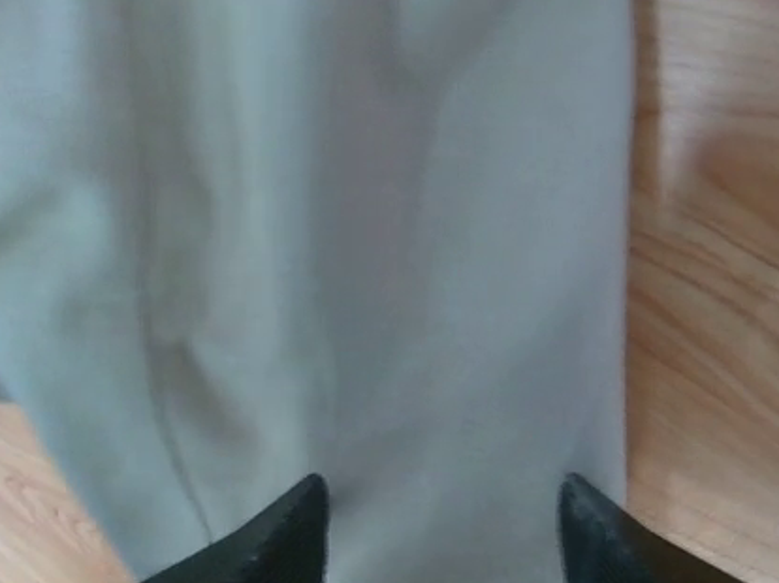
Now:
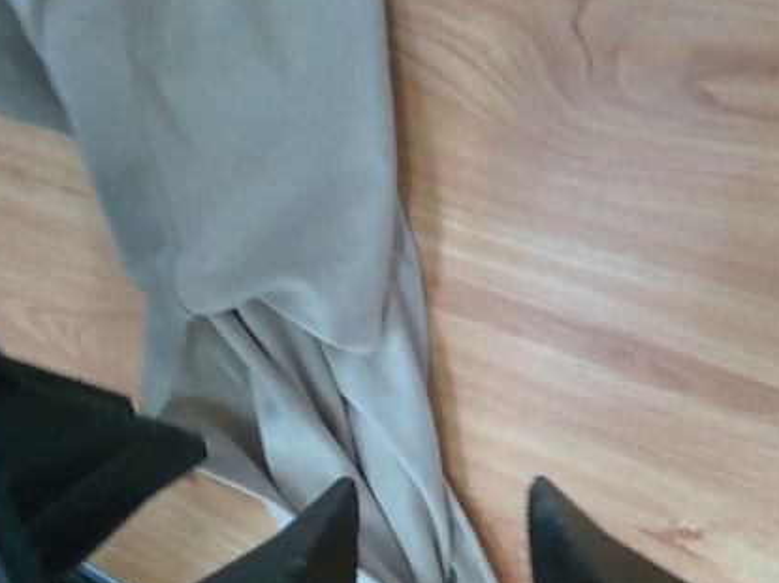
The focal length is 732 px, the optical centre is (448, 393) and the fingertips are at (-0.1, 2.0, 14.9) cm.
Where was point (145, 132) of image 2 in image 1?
[171, 443]
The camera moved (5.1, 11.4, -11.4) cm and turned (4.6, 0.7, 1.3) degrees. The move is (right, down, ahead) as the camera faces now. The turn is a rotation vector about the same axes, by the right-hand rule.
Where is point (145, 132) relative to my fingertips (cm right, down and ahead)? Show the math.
In image 1: (171, 443)
Lens distortion: small
Corrected for the turn = (171, 443) rotated by (-4.6, -0.7, -1.3) degrees = (160, 509)
Parallax in y = 509 - 132 = 377 px
Pixels from centre = 509 - 393 = 116 px
Depth = (focal length × move down - pixels from centre × move ahead) / parallax = (732 × 11.4 - 116 × (-11.4)) / 377 = (8344.8 - (-1322.4)) / 377 = 9667.2 / 377 = 25.6 cm
Right of the camera = (x - centre x) × depth / focal length = (145 - 448) × 25.6 / 732 = -10.6 cm
Down from the camera = (y - centre y) × depth / focal length = (132 - 393) × 25.6 / 732 = -9.1 cm
From the fingertips = (right, down, depth) - fingertips = (-10.6, -9.1, 25.6) - (-0.1, 2.0, 14.9) = (-10.5, -11.1, 10.7) cm
Between the fingers? no
